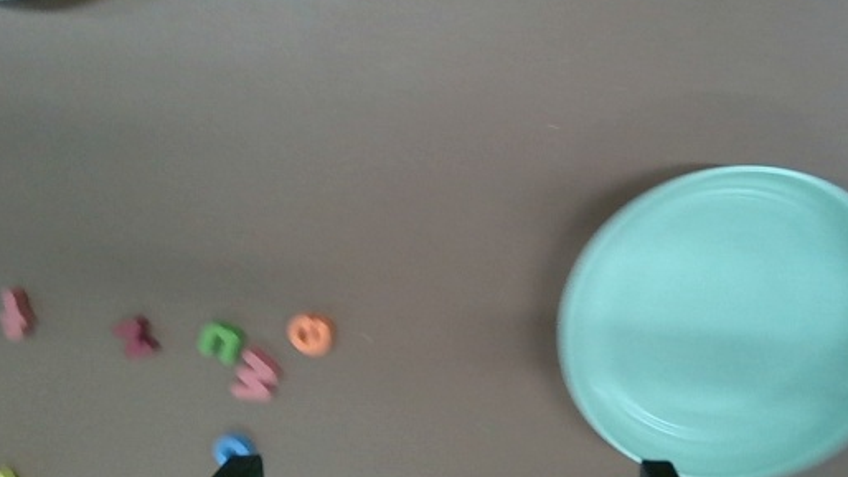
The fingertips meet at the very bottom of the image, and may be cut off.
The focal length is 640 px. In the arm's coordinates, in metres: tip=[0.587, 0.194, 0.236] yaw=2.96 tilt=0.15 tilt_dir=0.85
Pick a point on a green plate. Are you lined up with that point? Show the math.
Green plate: pixel (738, 322)
Going straight down, the gripper lands at: (506, 246)
Offset right in the picture ≈ 0.141 m
Offset up in the picture ≈ -0.045 m
Picture right, in the arm's axes = (cos(yaw), sin(yaw)) = (cos(2.96), sin(2.96)) = (-0.984, 0.181)
Picture up, in the arm's axes = (-sin(yaw), cos(yaw)) = (-0.181, -0.984)
Move = offset right × picture right + offset up × picture up = 0.141 × (-0.984, 0.181) + (-0.045) × (-0.181, -0.984) = (-0.131, 0.070) m
Goal = tip + move = (0.587, 0.194) + (-0.131, 0.070) = (0.456, 0.264) m
Distance to move = √((-0.131)² + 0.070²) = 0.149 m
Lined up (within 0.02 m)? 0.149 ≥ 0.02, so no
